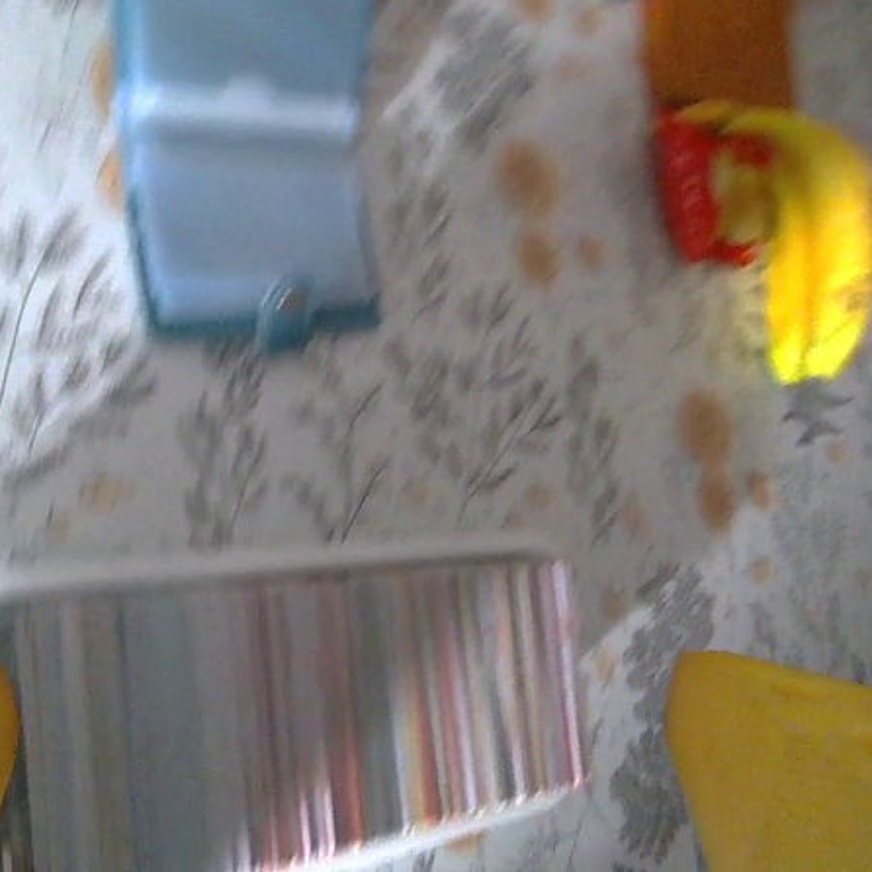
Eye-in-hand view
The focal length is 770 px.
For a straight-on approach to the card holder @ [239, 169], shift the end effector 4cm left and 3cm up.
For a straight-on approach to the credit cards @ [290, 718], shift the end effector 1cm left and 12cm down.
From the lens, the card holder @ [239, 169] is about 31cm away.
